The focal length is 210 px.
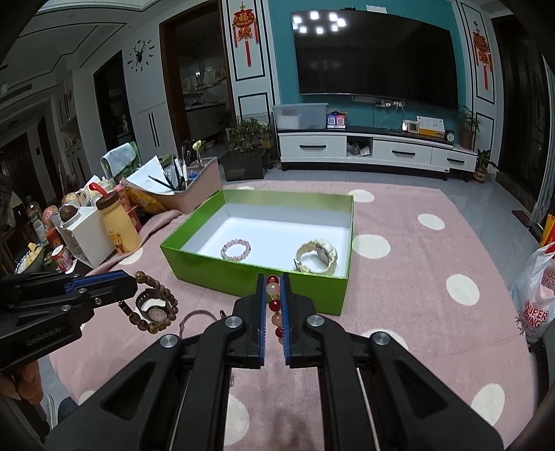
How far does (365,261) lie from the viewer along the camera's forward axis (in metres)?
0.326

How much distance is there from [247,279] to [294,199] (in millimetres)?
201

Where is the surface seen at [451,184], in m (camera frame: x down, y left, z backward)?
(-0.391, -1.685, -1.489)

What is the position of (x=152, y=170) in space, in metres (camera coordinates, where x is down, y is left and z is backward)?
(-0.163, 0.364, -0.547)

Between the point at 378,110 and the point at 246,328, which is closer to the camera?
the point at 246,328

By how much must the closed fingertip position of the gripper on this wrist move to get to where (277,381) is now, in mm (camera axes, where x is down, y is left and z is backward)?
(133, -2, -58)

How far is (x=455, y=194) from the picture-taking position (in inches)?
52.74

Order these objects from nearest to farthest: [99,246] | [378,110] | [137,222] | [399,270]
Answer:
[399,270] < [99,246] < [137,222] < [378,110]

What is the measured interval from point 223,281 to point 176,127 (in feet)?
8.825

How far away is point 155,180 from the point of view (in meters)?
0.462

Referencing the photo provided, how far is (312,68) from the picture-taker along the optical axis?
1571 mm

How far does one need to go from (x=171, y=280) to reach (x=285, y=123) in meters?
1.737

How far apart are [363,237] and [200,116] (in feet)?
11.198

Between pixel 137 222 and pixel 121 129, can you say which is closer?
pixel 137 222

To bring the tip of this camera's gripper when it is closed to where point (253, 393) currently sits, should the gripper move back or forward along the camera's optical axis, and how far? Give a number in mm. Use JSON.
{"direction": "forward", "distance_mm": 47}

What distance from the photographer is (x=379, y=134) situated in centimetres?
155.2

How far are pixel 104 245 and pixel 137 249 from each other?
3.94 inches

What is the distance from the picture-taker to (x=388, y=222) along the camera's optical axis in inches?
16.02

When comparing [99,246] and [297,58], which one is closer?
[99,246]

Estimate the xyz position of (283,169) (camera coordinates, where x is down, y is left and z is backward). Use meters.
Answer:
(-0.534, -0.081, -1.979)

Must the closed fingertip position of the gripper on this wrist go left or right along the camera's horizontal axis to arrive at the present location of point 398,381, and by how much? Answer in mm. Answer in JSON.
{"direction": "right", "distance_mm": 35}

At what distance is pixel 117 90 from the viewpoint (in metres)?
2.592

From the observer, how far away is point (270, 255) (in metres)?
0.364

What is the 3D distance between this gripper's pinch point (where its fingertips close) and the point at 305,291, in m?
0.123

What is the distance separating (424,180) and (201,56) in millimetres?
4245

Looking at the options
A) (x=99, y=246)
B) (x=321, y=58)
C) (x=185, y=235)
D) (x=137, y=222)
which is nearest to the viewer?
(x=185, y=235)

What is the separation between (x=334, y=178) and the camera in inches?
67.87
